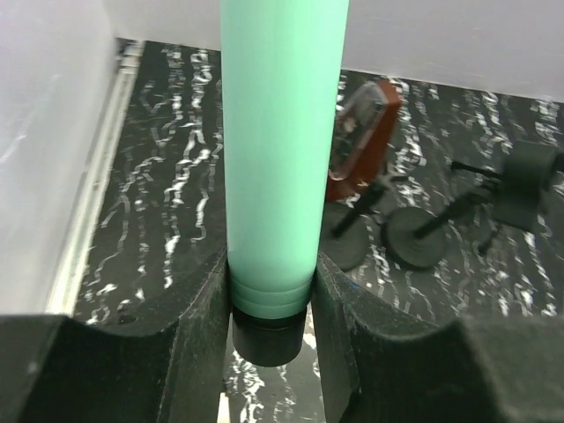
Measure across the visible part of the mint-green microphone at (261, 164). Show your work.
Real size ≈ 3.3 cm
Endpoints: (225, 164), (328, 164)
Size in pixels = 328 − 225 = 103 px
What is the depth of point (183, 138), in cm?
57.8
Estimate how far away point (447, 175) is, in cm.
63.3
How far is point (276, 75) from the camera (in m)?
0.09
